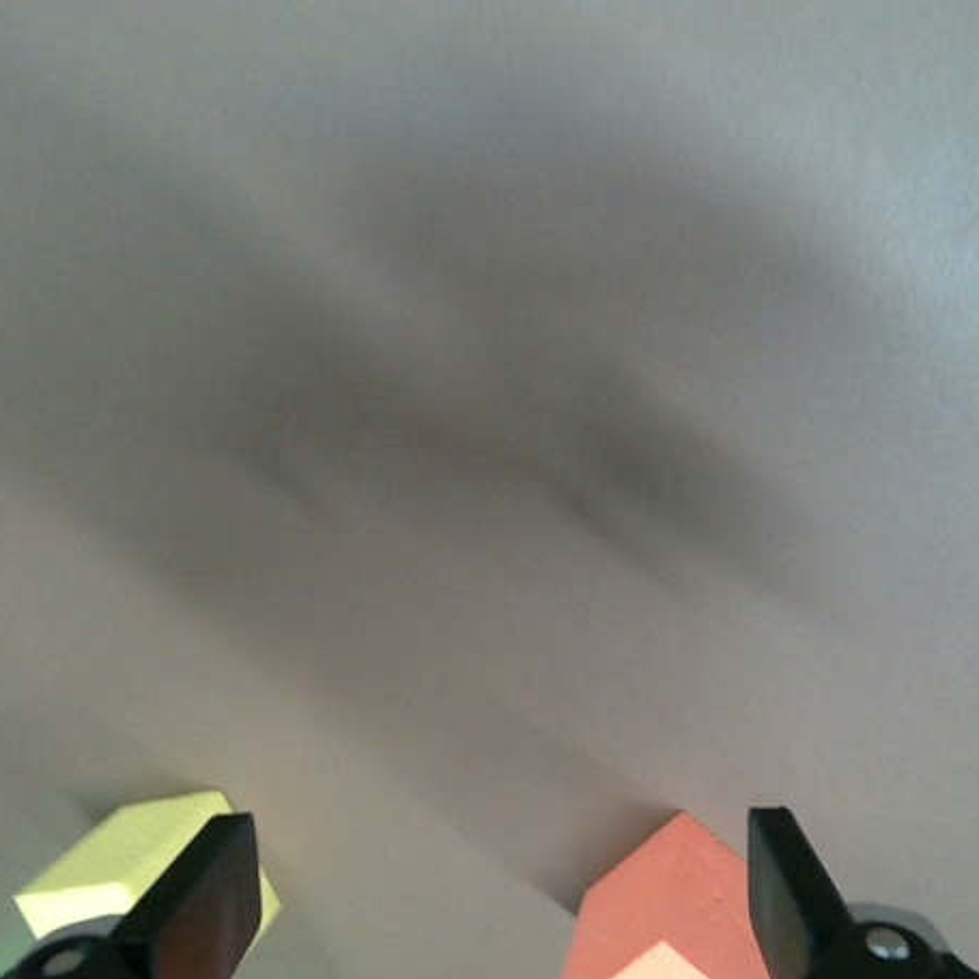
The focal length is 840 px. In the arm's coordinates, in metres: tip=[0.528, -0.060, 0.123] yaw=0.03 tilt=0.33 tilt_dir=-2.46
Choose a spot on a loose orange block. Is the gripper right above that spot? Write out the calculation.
Loose orange block: at (696, 928)
Going straight down, the gripper lands at: (624, 582)
Gap right in the image ≈ 0.032 m
Gap up in the image ≈ -0.100 m
Image right, in the arm's axes = (cos(yaw), sin(yaw)) = (cos(0.03), sin(0.03)) = (1.000, 0.030)
Image up, in the arm's axes = (-sin(yaw), cos(yaw)) = (-0.030, 1.000)
Move = gap right × image right + gap up × image up = 0.032 × (1.000, 0.030) + (-0.100) × (-0.030, 1.000) = (0.035, -0.099) m
New position = tip + move = (0.528, -0.060) + (0.035, -0.099) = (0.563, -0.159) m
Distance to move = √(0.035² + (-0.099)²) = 0.105 m
Lined up (within 0.02 m)? 0.105 ≥ 0.02, so no
